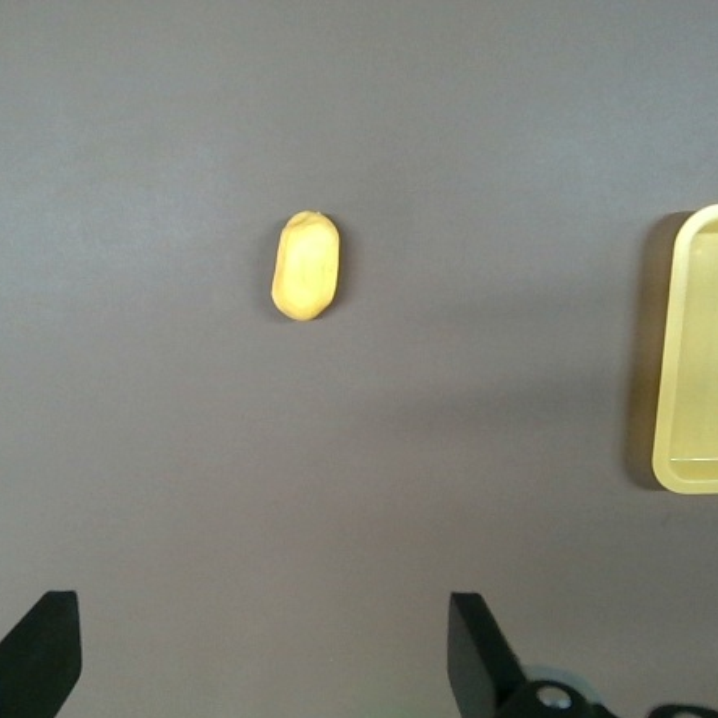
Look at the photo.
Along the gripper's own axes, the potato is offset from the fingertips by 0.01 metres right, 0.14 metres up and 0.37 metres forward.
